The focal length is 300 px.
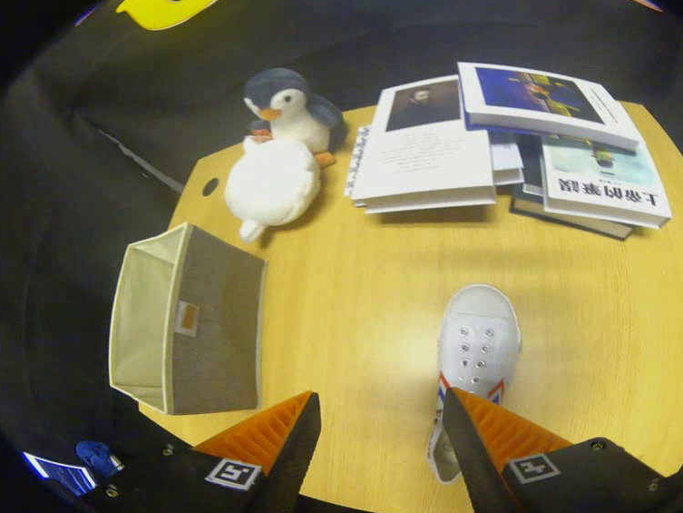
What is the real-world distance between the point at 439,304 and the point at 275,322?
25.1 cm

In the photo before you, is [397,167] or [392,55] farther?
[392,55]

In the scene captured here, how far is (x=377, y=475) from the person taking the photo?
28.1 cm

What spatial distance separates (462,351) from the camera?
10.31 inches

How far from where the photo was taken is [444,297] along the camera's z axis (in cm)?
34.7

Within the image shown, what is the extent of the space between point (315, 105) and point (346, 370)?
46.8 cm

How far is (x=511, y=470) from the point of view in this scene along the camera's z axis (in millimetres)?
55

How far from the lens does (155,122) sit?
0.736 meters

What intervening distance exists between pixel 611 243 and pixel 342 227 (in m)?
0.397

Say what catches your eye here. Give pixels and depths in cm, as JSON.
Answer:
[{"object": "penguin plush", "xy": [304, 125], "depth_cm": 45.7}, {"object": "shoe", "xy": [477, 348], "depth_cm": 25.6}, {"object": "bench", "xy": [353, 303], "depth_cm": 40.0}, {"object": "storage box", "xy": [190, 321], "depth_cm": 33.8}]

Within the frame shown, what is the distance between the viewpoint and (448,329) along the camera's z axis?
11.14 inches

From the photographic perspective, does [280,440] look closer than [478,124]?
Yes

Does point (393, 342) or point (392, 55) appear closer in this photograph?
point (393, 342)

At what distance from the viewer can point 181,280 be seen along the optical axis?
33.8 centimetres

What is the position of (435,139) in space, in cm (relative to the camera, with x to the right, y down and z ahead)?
(11.3, -17.2, 33.6)

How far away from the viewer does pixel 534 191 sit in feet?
0.990

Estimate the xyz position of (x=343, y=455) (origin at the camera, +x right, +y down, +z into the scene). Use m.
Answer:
(-0.008, 0.300, 0.312)

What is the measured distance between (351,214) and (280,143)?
180 millimetres
